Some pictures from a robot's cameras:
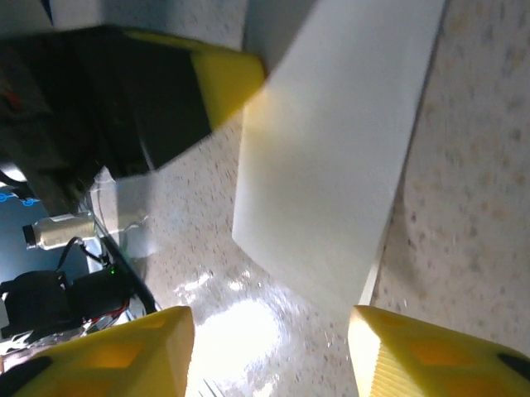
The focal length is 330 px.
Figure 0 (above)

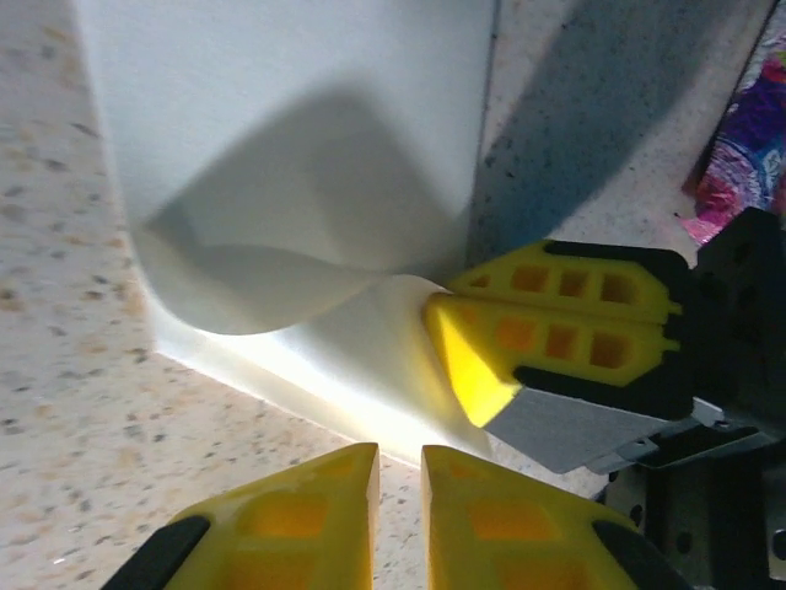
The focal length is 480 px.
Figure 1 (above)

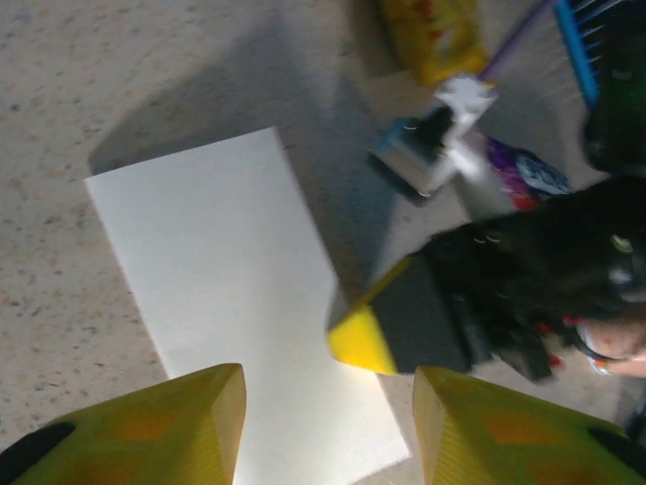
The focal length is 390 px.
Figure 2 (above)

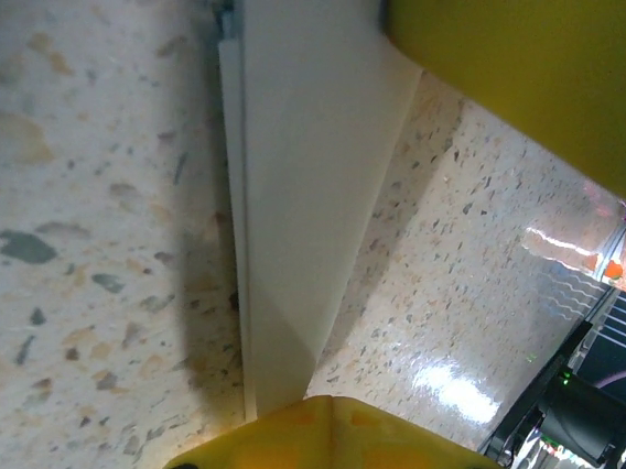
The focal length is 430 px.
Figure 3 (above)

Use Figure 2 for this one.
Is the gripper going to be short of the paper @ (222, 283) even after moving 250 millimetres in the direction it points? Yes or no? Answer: No.
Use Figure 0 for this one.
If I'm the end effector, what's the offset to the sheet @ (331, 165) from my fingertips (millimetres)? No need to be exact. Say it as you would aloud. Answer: Right by twenty-seven millimetres; up by twenty-four millimetres; forward by sixty-five millimetres.
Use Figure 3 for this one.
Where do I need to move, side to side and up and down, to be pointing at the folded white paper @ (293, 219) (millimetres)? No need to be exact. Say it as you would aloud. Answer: Left by six millimetres; up by forty-nine millimetres.
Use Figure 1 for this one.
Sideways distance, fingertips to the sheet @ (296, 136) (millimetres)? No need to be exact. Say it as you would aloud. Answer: Left by twenty-three millimetres.
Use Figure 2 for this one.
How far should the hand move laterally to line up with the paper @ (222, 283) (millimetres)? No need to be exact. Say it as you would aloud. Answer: Left by fifty-six millimetres.
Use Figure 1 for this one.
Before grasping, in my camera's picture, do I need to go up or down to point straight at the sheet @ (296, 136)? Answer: Up.
